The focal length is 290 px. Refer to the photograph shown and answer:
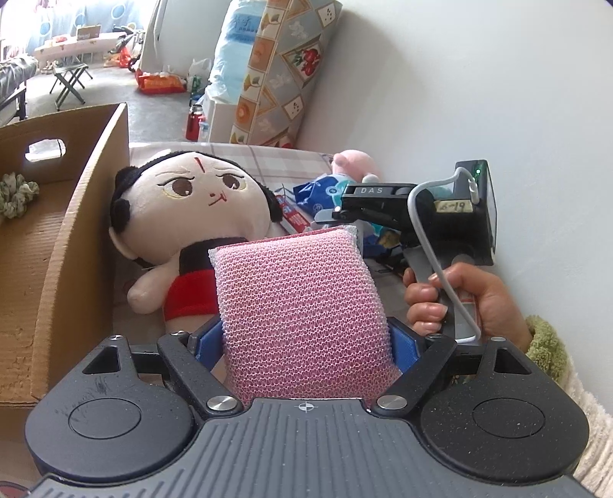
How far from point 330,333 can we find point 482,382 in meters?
0.067

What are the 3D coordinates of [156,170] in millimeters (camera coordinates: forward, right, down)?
(215, -129, -70)

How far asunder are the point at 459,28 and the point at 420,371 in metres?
0.563

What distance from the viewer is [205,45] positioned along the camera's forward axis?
173.1 centimetres

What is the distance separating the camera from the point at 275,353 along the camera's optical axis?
113 millimetres

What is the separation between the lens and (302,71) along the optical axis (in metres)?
0.642

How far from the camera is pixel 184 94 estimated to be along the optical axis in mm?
1785

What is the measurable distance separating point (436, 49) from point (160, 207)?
53.2 centimetres

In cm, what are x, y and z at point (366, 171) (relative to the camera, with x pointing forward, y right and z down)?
(41.8, 8.8, -12.3)

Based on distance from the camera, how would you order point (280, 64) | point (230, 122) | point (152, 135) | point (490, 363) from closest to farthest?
point (490, 363) < point (280, 64) < point (230, 122) < point (152, 135)

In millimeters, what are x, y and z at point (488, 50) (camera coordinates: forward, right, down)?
(310, 295, -329)

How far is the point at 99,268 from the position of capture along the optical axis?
0.181 m

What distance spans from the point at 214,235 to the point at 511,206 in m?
0.391

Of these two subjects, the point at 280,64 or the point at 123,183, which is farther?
the point at 280,64

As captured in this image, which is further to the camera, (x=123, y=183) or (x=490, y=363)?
(x=123, y=183)

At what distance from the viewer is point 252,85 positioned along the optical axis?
682mm

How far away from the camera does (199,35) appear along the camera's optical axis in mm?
1662

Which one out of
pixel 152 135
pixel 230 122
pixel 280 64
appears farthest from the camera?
pixel 152 135

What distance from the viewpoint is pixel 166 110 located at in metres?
1.507

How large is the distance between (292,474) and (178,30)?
8.367 feet

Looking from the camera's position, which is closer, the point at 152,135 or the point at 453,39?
the point at 453,39

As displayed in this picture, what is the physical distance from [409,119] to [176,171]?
0.454 metres

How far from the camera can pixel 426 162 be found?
0.472 m
